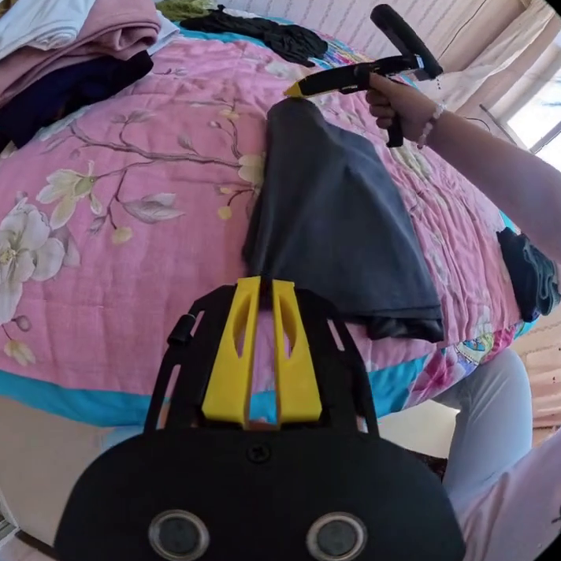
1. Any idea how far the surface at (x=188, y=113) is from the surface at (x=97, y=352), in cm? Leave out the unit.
29.4
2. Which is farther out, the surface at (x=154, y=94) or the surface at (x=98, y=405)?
surface at (x=154, y=94)
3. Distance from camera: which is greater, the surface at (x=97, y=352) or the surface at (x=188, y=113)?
surface at (x=188, y=113)
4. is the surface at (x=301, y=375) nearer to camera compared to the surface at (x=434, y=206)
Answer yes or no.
Yes.
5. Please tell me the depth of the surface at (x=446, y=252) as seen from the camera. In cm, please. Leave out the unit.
33.8
